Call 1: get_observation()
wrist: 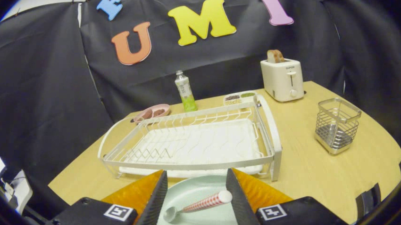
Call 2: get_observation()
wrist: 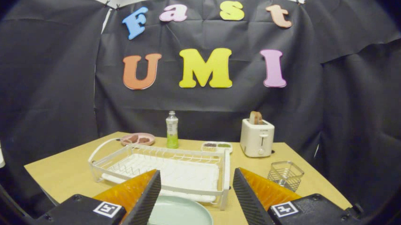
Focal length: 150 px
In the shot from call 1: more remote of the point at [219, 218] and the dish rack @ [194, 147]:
The dish rack @ [194, 147].
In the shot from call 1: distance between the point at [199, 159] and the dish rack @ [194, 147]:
6.3 centimeters.
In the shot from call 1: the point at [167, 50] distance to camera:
83.1 centimeters.
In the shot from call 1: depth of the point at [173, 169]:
25.5 centimeters.
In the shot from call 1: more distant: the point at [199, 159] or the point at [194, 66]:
The point at [194, 66].
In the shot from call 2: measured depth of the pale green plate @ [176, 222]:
22.1 centimeters.
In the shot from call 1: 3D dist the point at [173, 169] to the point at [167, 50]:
81.2 centimeters.
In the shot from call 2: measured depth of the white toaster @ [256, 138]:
62.1 centimeters.
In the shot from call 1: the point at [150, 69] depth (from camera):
88.7 centimeters.
